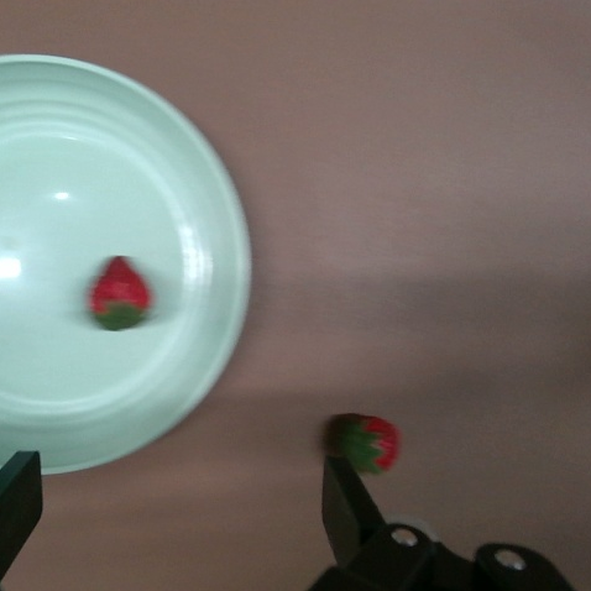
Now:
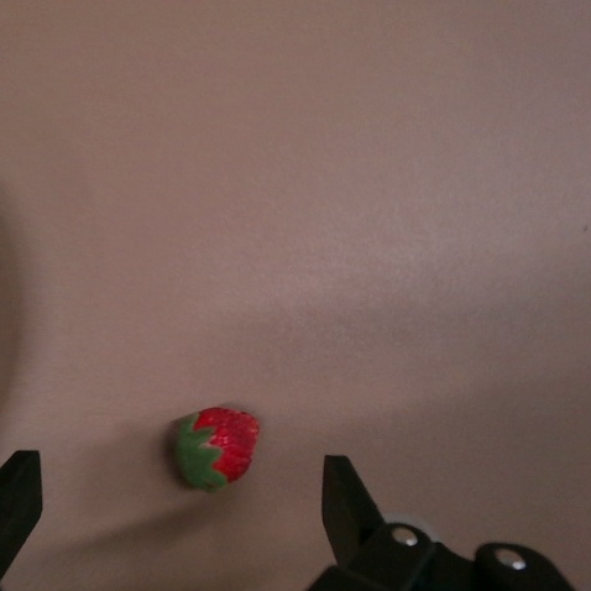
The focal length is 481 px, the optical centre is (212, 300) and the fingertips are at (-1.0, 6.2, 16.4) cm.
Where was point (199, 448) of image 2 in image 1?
[368, 446]
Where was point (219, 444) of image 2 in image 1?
[383, 447]
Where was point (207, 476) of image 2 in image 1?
[367, 465]
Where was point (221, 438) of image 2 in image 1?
[385, 443]
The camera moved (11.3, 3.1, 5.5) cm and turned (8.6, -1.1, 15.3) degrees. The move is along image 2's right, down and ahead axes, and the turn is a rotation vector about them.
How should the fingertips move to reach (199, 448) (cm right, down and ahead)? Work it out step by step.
Same point in image 1: (368, 446)
Lens distortion: small
Without the rotation = (368, 446) rotated by (-8.6, 1.1, -15.3) degrees = (432, 478)
Parallax in x = 432 - 199 = 233 px
Pixels from centre = 432 - 212 = 220 px
Depth = (focal length × move right - pixels from centre × move ahead) / parallax = (481 × 11.3 - 220 × 5.5) / 233 = (5435.3 - 1210) / 233 = 4225.3 / 233 = 18.1 cm
Right of the camera = (x - centre x) × depth / focal length = (199 - 212) × 18.1 / 481 = -0.5 cm
Down from the camera = (y - centre y) × depth / focal length = (448 - 300) × 18.1 / 481 = 5.6 cm
Offset = (right, down, depth) - fingertips = (-0.5, 5.6, 18.1) - (-1.0, 6.2, 16.4) = (0.5, -0.6, 1.7) cm
If I closed now, would that point be between the fingertips? no
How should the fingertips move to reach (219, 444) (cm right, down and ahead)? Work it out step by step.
Same point in image 1: (383, 447)
Lens distortion: small
Without the rotation = (383, 447) rotated by (-8.6, 1.1, -15.3) degrees = (447, 475)
Parallax in x = 447 - 219 = 228 px
Pixels from centre = 447 - 212 = 235 px
Depth = (focal length × move right - pixels from centre × move ahead) / parallax = (481 × 11.3 - 235 × 5.5) / 228 = (5435.3 - 1292.5) / 228 = 4142.8 / 228 = 18.2 cm
Right of the camera = (x - centre x) × depth / focal length = (219 - 212) × 18.2 / 481 = 0.3 cm
Down from the camera = (y - centre y) × depth / focal length = (444 - 300) × 18.2 / 481 = 5.4 cm
Offset = (right, down, depth) - fingertips = (0.3, 5.4, 18.2) - (-1.0, 6.2, 16.4) = (1.3, -0.8, 1.8) cm
If I closed now, would that point be between the fingertips? no
